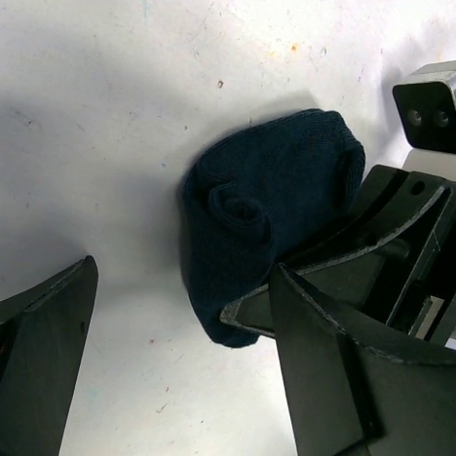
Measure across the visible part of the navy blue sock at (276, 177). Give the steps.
Physical size ≈ 11.2 cm
Opposite edges: (191, 301), (323, 111)
Size in the image = √((323 − 191)² + (301 − 111)²) = 231 px
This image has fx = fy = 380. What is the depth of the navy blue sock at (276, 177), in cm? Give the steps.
Depth = focal length × physical size ÷ size in the image = 380 × 11.2 ÷ 231 = 18.4 cm
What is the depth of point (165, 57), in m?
0.14
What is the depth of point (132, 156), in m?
0.14
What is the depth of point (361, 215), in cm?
19.6
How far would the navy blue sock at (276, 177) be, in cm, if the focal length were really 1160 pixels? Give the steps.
Depth = focal length × physical size ÷ size in the image = 1160 × 11.2 ÷ 231 = 56.2 cm
